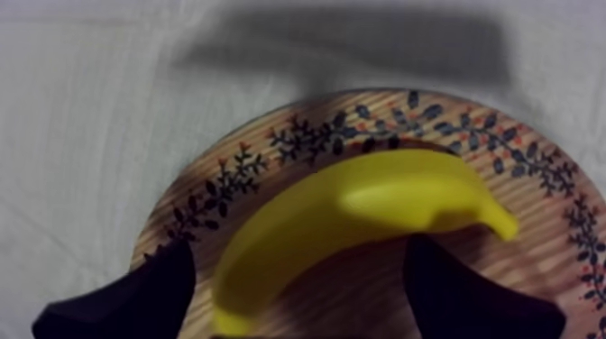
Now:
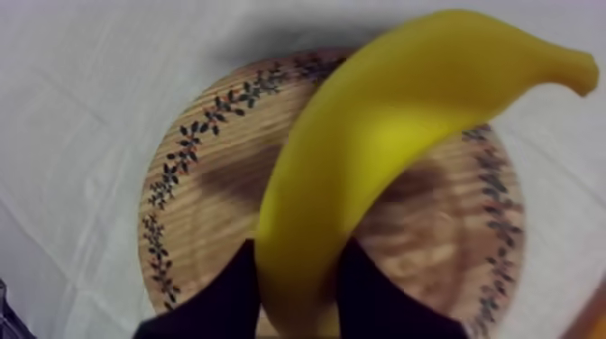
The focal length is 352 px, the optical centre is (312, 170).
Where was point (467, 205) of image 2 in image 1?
[556, 281]
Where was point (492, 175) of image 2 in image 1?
[586, 232]
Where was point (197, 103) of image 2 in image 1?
[149, 223]
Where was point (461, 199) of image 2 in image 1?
[548, 277]
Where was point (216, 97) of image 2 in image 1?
[172, 212]
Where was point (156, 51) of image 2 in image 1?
[87, 154]
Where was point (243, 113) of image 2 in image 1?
[214, 228]
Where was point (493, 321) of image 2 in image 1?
out of view
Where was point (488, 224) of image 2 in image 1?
[585, 297]
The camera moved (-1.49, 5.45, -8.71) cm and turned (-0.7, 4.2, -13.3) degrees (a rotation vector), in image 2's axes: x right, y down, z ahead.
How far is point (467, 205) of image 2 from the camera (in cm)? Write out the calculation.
In image 1: (556, 281)
Lens distortion: too large to triangulate
Estimated depth: about 23.4 cm
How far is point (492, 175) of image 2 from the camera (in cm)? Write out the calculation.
In image 1: (586, 232)
Lens distortion: too large to triangulate
Estimated depth: about 22.7 cm
